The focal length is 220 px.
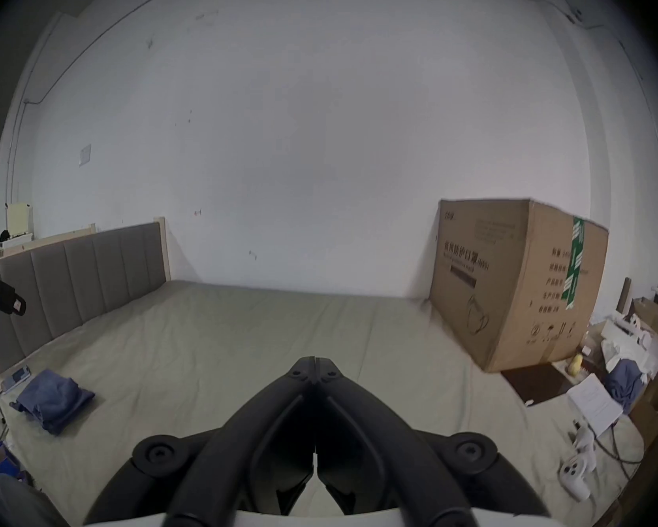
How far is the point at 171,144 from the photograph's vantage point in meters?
0.989

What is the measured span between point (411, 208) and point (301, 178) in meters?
0.547

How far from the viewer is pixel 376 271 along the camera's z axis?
1112 mm

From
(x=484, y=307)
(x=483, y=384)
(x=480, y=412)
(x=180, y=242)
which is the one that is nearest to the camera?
(x=480, y=412)

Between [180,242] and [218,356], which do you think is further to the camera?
[180,242]

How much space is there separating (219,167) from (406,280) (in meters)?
1.141

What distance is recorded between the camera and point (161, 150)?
996 millimetres

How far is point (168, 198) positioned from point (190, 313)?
75.8 centimetres

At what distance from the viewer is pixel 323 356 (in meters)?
0.621

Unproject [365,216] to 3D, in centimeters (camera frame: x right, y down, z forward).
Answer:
(17.7, -22.4, 105.1)

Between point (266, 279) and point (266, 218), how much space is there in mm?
321

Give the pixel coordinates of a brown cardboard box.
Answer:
(516, 281)

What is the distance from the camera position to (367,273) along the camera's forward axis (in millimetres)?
1117

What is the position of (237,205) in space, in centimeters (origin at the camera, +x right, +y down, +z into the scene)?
(-46.9, -30.1, 106.8)

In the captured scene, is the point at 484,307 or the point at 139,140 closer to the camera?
the point at 484,307

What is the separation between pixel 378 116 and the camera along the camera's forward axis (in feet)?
3.033

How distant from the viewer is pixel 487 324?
22.52 inches

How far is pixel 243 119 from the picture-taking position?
954mm
